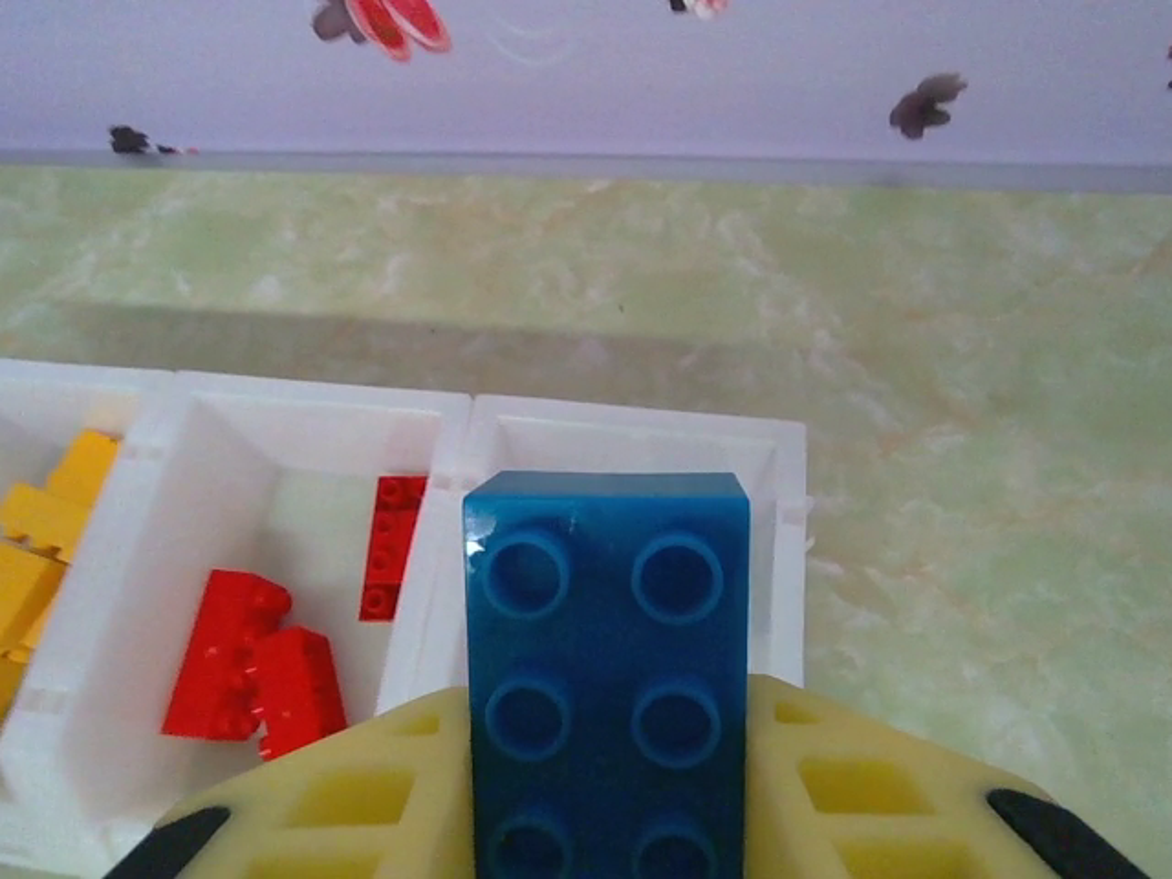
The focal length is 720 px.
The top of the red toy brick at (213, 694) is 0.04 metres above the table.
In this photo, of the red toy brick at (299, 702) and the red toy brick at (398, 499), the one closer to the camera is the red toy brick at (299, 702).
